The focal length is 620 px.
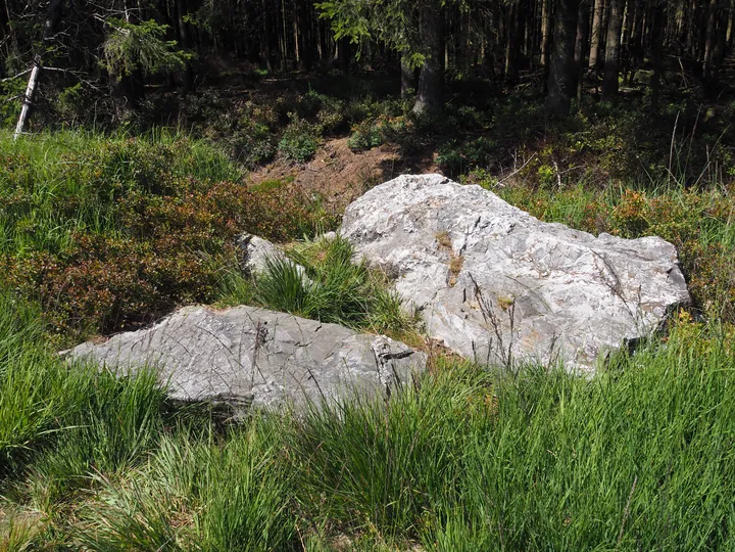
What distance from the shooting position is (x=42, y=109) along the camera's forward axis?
10.6m

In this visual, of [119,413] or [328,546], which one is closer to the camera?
[328,546]

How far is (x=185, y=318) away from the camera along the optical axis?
4.74 m

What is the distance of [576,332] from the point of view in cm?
418

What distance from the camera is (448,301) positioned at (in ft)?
15.8

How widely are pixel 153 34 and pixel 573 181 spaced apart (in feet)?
24.6

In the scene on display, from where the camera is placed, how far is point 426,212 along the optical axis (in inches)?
227

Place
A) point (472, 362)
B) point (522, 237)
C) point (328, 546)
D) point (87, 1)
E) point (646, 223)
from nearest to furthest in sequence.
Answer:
point (328, 546), point (472, 362), point (522, 237), point (646, 223), point (87, 1)

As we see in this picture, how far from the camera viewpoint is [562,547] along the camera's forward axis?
7.06 feet

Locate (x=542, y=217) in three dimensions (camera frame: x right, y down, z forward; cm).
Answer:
(182, -61, 641)

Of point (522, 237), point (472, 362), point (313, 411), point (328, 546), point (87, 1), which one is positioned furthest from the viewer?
point (87, 1)

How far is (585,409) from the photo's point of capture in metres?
2.83

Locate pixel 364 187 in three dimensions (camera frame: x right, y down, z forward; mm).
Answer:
(-45, -1561, 10891)

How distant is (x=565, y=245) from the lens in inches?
187

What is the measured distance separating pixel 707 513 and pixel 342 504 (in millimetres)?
1479

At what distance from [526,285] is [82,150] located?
4.81 meters

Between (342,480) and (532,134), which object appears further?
(532,134)

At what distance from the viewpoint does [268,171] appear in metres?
13.6

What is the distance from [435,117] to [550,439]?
1135cm

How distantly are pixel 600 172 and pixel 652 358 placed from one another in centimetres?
701

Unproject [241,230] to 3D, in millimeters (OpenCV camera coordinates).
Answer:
(-1271, -458, 6211)

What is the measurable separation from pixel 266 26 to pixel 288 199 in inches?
741

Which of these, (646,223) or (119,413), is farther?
(646,223)
